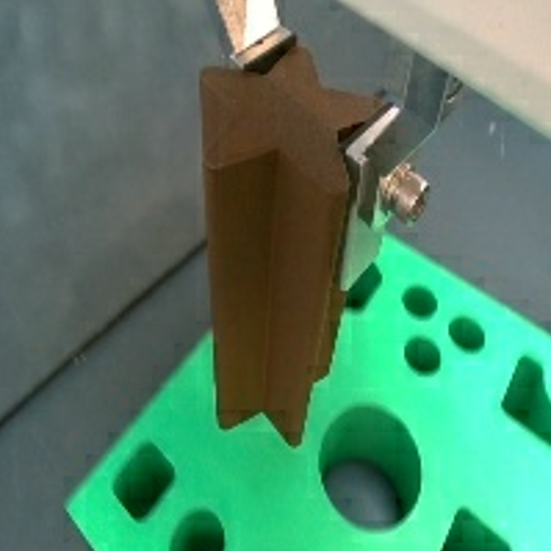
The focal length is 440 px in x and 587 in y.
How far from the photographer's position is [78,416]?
296mm

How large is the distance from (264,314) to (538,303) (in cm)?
28.7

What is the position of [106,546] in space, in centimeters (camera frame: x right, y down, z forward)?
(-8.1, 9.8, 20.3)

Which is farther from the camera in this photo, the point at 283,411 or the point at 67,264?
the point at 67,264

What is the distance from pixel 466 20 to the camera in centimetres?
6.8

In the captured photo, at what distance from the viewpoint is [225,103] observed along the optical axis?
0.397 feet

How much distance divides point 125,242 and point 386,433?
0.222m

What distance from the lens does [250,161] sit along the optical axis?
111 mm

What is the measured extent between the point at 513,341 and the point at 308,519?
149mm

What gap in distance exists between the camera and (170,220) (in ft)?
1.184

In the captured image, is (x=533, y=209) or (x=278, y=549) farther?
(x=533, y=209)

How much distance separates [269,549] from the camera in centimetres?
20.1

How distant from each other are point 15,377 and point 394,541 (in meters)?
0.259

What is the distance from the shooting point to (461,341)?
0.908 ft

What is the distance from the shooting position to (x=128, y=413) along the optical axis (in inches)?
11.67

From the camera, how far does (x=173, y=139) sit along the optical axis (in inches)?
14.34

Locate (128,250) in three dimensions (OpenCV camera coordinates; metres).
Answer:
(-0.115, -0.014, 0.341)

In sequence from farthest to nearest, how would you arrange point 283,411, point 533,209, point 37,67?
point 533,209
point 37,67
point 283,411

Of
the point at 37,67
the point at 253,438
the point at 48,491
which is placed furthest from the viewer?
the point at 37,67

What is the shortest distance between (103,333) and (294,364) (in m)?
0.236

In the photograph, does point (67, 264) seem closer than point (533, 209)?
Yes

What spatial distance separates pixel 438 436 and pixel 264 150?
17.1cm

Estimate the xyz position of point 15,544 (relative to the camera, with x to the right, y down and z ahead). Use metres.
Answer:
(-0.156, 0.121, 0.252)
